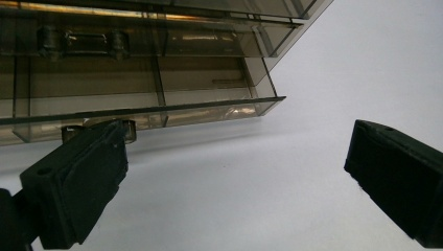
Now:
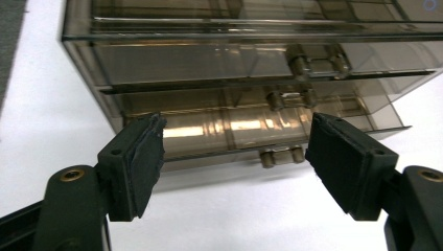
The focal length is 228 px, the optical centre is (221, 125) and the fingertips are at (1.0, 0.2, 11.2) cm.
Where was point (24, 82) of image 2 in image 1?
out of view
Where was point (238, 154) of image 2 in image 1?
[31, 126]
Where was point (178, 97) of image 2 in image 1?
out of view
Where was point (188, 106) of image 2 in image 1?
out of view
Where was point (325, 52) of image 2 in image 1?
out of view
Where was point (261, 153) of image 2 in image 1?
[63, 128]
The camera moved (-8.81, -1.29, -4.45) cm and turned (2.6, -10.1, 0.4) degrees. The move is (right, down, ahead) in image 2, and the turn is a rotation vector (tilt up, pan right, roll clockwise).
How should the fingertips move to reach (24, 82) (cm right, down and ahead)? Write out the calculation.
Match in image 1: out of view, so can't triangulate
Estimated depth ≈ 17.5 cm
Right of the camera ≈ -15.3 cm
Down from the camera ≈ -3.4 cm
From the fingertips = (right, down, depth) - fingertips = (-15.3, -3.4, 17.5) - (1.0, 0.2, 11.2) = (-16.3, -3.6, 6.3) cm
Between the fingers? no
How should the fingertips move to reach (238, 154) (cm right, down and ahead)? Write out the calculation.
Match in image 1: (31, 126)
Lens distortion: small
With the camera's turn undone = (31, 126) rotated by (-2.6, 10.1, -0.4) degrees = (91, 137)
Parallax in x = 91 - 238 = -147 px
Pixels from centre = 91 - 221 = -130 px
Depth = (focal length · move right - pixels from centre · move ahead) / parallax = (228 · (-8.81) - (-130) · (-4.45)) / (-147) = (-2008.68 - 578.5) / (-147) = -2587.18 / (-147) = 17.6 cm
Right of the camera = (x - centre x) · depth / focal length = (238 - 221) · 17.6 / 228 = 1.3 cm
Down from the camera = (y - centre y) · depth / focal length = (154 - 125) · 17.6 / 228 = 2.2 cm
From the fingertips = (right, down, depth) - fingertips = (1.3, 2.2, 17.6) - (1.0, 0.2, 11.2) = (0.3, 2.0, 6.4) cm
Between the fingers? no
